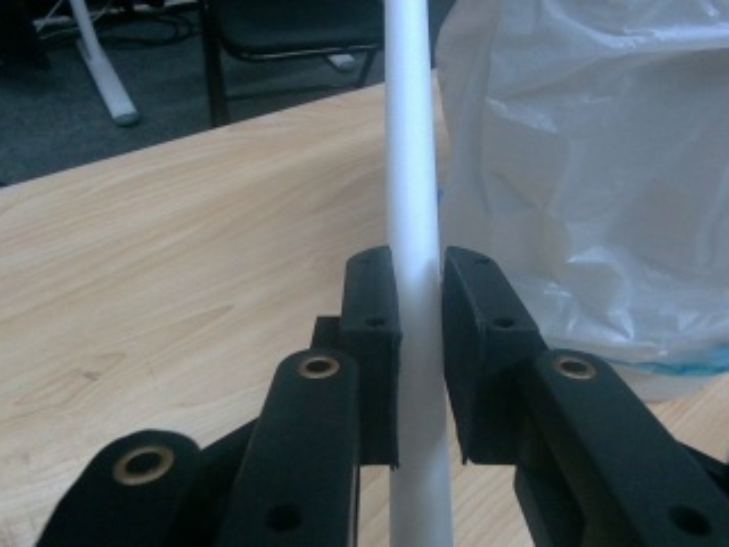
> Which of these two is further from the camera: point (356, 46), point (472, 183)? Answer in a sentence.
I think point (356, 46).
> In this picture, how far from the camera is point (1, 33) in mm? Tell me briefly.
Roughly 1314 mm.
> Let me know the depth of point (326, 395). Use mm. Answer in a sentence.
I'd estimate 66 mm.
